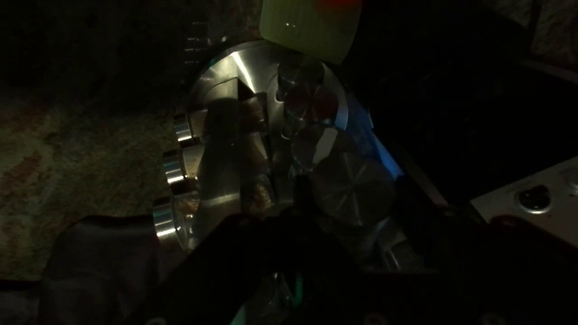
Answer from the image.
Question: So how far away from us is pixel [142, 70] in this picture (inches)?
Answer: 14.4

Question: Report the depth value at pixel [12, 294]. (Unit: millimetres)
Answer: 539

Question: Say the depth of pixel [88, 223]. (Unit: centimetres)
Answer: 47.7

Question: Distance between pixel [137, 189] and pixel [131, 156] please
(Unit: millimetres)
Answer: 57

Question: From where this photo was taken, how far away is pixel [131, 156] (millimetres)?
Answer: 431

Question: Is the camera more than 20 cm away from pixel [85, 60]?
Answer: yes

